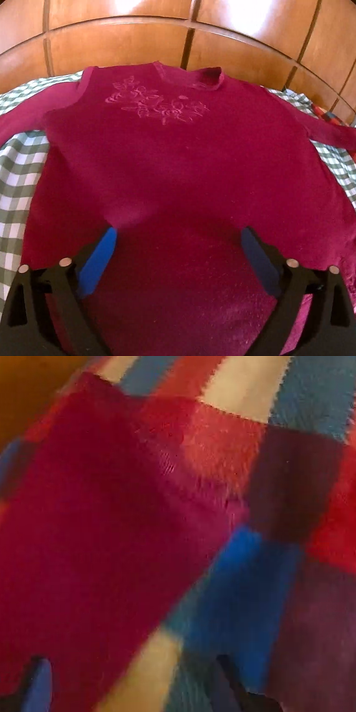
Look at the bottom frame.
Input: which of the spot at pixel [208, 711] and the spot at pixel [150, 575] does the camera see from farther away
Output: spot at pixel [150, 575]
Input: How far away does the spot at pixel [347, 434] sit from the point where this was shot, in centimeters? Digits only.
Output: 14.0
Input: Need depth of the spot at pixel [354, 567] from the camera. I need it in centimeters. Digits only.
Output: 11.9
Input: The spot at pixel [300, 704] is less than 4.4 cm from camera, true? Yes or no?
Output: no
